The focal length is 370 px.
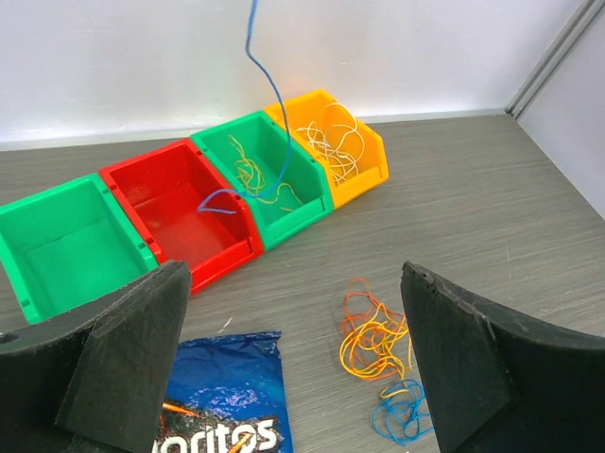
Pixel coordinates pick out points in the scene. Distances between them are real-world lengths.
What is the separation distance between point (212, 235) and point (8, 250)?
0.216m

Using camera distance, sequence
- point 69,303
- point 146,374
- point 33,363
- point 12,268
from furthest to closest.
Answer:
point 69,303
point 12,268
point 146,374
point 33,363

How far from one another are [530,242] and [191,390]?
0.544 m

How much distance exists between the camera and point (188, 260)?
0.470m

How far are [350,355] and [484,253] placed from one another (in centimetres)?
27.8

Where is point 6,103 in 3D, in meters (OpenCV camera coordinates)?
(-0.416, -0.175, 0.514)

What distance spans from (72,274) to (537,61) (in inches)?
35.62

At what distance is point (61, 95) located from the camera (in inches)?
20.80

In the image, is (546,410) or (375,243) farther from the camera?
(375,243)

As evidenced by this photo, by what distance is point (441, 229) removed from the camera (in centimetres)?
57.3

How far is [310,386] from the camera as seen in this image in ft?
1.336

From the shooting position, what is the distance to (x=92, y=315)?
0.090 meters

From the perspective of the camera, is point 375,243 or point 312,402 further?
point 375,243

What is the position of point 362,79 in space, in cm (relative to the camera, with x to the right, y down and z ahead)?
(10.6, -26.7, 66.2)

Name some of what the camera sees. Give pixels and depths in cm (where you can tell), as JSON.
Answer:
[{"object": "blue cable", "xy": [281, 102]}, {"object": "red bin", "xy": [180, 203], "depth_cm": 51.9}]

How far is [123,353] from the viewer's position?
0.094 meters

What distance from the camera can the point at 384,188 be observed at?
606 millimetres

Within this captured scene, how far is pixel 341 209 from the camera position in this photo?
564 millimetres
